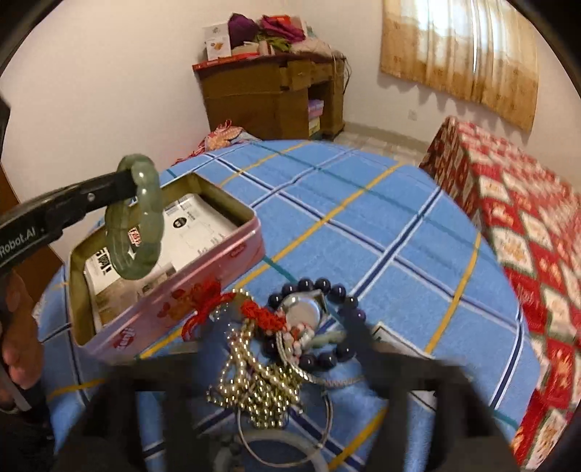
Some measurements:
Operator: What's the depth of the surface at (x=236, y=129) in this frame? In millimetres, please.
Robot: 1154
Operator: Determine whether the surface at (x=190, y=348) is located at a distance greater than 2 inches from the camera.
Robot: yes
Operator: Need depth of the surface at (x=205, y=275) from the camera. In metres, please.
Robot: 0.169
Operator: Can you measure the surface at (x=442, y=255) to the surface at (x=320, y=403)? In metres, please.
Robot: 0.177
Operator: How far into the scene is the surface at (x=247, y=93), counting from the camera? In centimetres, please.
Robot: 101.3
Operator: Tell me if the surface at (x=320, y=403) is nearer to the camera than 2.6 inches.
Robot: no
